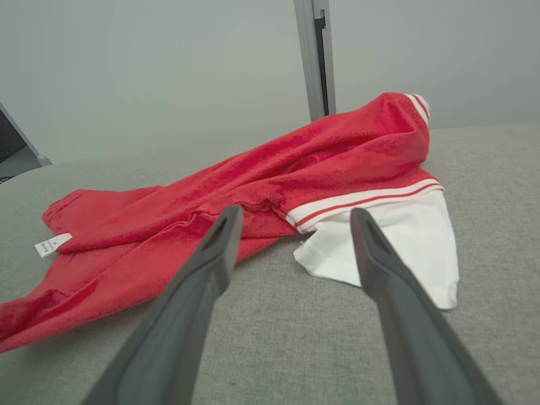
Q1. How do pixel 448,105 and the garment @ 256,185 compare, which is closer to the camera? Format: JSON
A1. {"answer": "garment @ 256,185"}

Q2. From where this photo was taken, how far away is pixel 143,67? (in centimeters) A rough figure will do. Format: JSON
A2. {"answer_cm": 70}

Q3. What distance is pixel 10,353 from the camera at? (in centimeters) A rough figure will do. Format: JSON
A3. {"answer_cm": 22}

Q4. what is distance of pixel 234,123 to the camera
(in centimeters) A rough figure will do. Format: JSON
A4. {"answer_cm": 73}

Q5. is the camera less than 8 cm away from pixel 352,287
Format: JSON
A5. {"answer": false}

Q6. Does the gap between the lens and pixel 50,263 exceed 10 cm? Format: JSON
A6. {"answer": true}

